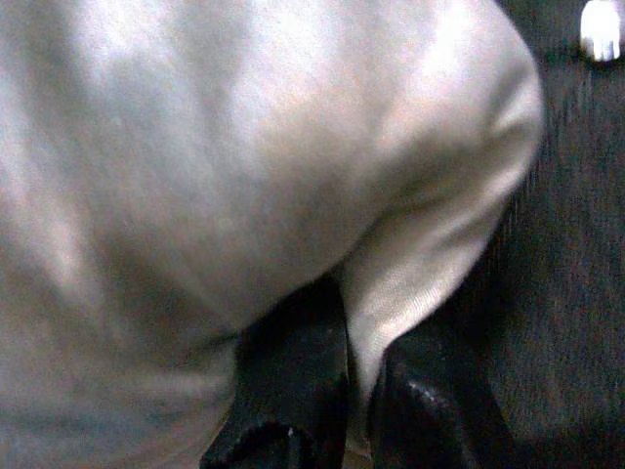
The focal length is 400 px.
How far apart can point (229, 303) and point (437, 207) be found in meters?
0.037

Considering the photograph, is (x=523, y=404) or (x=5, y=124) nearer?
(x=5, y=124)

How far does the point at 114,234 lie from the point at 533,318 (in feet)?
0.284

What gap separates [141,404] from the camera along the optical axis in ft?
0.224

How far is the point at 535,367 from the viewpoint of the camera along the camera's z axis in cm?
8.8

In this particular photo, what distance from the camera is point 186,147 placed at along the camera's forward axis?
55 millimetres

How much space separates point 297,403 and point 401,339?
20 millimetres

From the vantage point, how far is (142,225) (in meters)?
0.055

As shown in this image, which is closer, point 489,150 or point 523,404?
point 489,150

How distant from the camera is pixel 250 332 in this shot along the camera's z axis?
6.8 cm

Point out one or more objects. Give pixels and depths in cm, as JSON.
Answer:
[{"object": "pillow", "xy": [245, 147], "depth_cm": 5.5}]

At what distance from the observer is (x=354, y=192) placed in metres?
0.059

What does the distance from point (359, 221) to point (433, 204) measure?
0.013m

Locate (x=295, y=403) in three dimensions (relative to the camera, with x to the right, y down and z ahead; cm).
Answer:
(-0.3, 2.5, 5.8)

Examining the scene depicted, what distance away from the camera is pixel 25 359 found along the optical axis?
0.061 m

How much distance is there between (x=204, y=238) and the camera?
56 mm

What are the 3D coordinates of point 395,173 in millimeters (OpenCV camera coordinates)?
(12, -9, 59)
